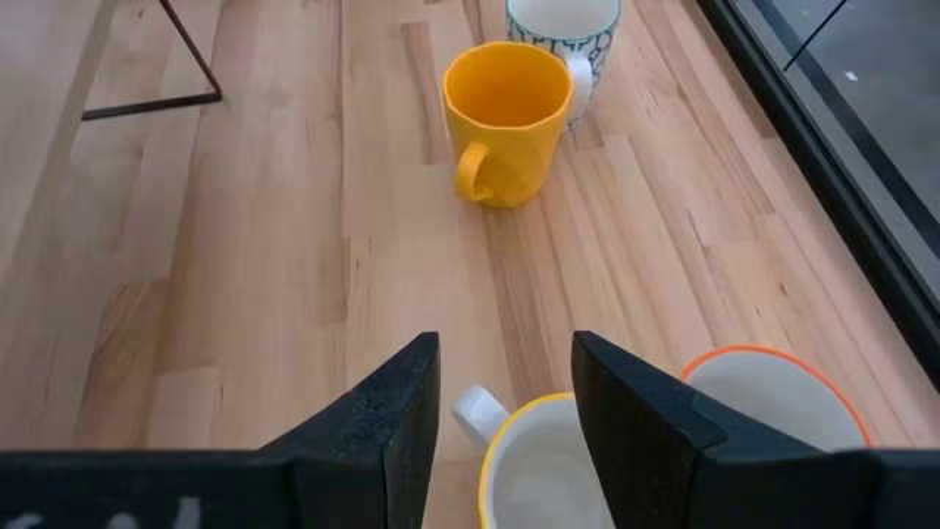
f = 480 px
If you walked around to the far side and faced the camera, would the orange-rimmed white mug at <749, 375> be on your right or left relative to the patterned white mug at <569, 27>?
left

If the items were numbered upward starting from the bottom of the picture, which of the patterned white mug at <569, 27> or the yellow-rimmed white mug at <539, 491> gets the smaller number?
the yellow-rimmed white mug

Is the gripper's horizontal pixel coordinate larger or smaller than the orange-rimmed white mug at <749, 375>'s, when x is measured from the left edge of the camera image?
smaller

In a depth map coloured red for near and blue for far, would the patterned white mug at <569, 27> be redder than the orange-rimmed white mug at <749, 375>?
no

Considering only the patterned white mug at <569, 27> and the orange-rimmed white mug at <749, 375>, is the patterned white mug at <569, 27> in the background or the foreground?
the background

